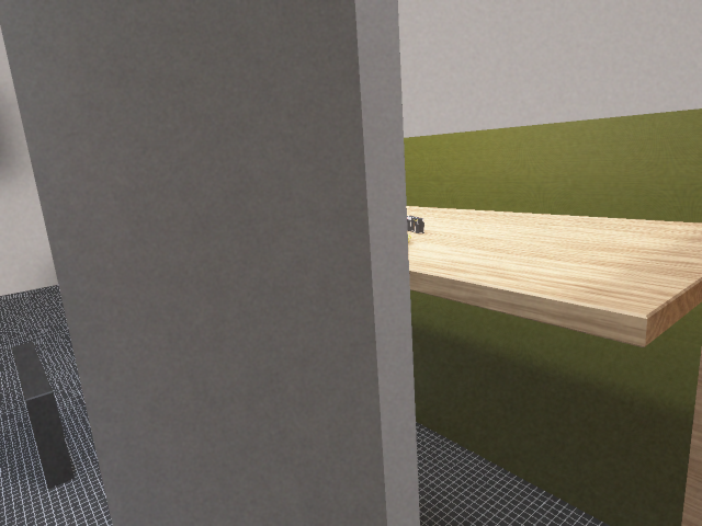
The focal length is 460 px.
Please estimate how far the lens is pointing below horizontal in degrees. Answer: 13°.
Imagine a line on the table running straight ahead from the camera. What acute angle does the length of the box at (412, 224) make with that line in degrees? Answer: 18°.
